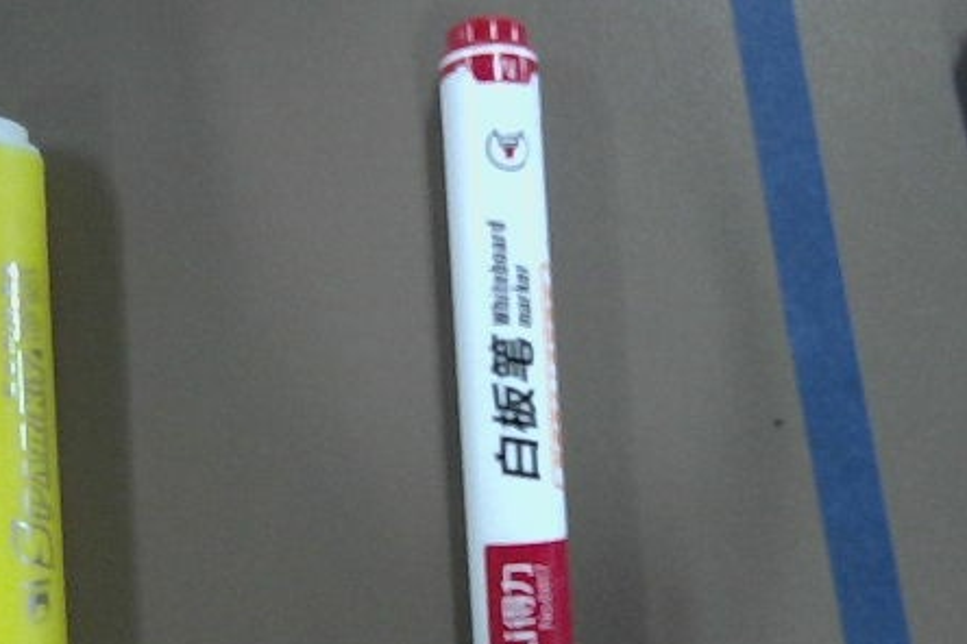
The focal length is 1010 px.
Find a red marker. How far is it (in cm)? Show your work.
Pixel: (493, 140)
Opposite edges: (463, 447), (560, 440)
Apparent size = √((560 − 463)² + (447 − 440)²) = 97 px
True size ≈ 1.5 cm
Depth = focal length × true size / apparent size = 1010 × 1.5 / 97 = 15.6 cm
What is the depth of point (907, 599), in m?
0.16
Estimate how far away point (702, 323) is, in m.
0.16
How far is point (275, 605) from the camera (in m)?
0.16
